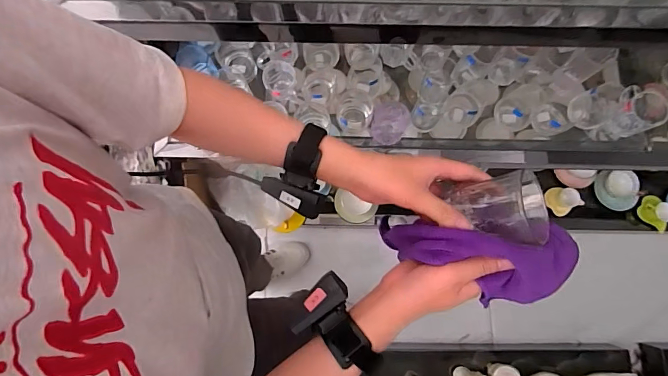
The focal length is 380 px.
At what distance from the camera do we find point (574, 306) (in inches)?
54.81

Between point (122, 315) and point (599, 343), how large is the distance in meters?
1.529

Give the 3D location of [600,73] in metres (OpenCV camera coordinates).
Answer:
(0.531, -0.227, 0.758)

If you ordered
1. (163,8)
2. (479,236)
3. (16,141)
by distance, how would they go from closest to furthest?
(16,141) < (479,236) < (163,8)

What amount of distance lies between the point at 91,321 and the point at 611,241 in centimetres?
159.9

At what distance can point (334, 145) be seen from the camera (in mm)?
385

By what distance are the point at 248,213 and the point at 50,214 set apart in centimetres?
94.5

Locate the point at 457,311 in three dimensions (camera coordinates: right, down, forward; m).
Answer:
(0.438, 0.436, 1.347)

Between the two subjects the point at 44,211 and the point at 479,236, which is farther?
the point at 479,236

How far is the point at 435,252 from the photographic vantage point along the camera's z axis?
0.360m

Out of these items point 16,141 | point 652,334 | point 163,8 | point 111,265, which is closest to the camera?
point 16,141

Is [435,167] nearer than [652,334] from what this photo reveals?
Yes

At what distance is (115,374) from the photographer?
0.247 metres

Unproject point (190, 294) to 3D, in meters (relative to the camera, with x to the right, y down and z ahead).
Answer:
(-0.150, 0.111, 0.397)

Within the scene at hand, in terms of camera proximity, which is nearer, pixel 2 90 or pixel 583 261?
pixel 2 90

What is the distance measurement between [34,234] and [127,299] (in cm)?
9.8

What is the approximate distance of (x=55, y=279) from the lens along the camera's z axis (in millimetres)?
221

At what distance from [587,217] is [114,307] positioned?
193.4 centimetres

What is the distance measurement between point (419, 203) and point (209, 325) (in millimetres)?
267

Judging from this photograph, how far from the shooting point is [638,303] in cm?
130.2

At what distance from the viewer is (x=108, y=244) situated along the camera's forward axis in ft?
0.893

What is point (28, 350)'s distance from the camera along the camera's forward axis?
0.207 m

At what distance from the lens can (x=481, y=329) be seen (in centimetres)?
129.6
